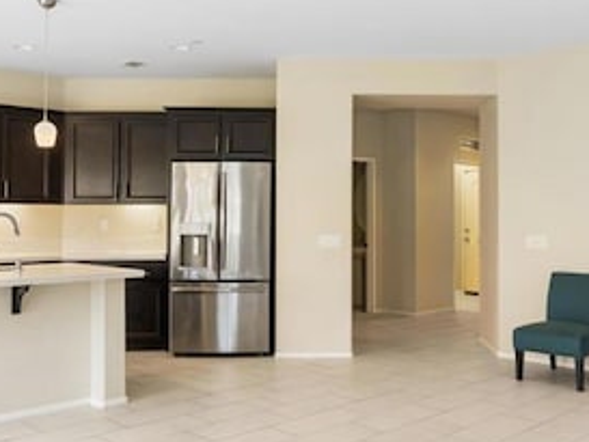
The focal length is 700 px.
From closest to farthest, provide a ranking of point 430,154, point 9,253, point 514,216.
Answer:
point 514,216
point 9,253
point 430,154

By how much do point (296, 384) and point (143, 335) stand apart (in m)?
2.11

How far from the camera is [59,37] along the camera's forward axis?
19.3ft

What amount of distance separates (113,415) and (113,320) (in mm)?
632

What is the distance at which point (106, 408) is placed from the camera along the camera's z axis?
4.70m

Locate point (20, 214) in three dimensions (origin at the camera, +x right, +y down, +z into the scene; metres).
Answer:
(-2.67, -0.05, 7.20)

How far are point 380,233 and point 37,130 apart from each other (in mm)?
5250

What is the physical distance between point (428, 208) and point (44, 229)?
4577 mm

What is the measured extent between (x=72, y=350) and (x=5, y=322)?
1.56ft

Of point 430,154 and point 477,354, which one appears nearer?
point 477,354

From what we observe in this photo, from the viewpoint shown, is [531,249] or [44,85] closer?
[531,249]

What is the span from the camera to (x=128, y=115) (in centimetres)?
715

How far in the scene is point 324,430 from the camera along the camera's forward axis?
4.11m

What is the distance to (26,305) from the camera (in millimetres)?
4585

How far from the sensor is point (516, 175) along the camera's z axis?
6.01 m

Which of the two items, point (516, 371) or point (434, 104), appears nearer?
point (516, 371)

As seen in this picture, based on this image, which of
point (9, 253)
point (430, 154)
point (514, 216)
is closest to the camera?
point (514, 216)

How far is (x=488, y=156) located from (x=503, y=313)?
1.57 metres

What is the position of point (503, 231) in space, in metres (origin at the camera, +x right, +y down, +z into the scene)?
(1.89, 0.10, 6.10)

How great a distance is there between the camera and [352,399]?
15.7 feet

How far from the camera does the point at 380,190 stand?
920 cm

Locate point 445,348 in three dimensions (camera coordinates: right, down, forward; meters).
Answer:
(1.50, 1.26, 6.67)

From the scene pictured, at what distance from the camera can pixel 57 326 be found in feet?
15.5
